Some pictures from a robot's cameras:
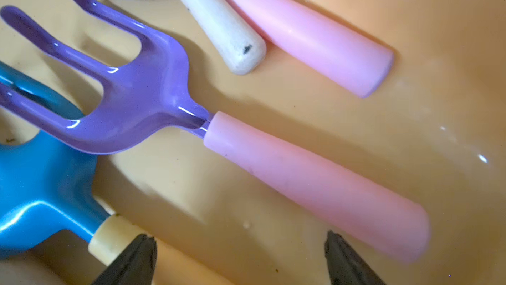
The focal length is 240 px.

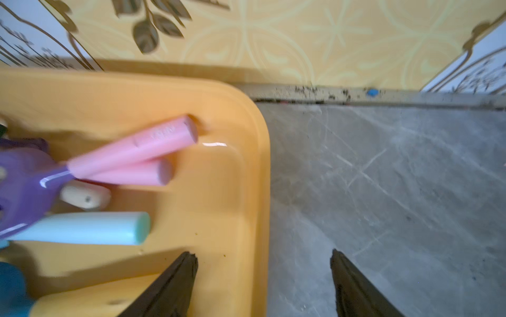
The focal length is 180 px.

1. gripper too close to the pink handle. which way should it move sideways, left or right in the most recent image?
right
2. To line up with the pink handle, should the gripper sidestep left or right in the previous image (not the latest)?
right
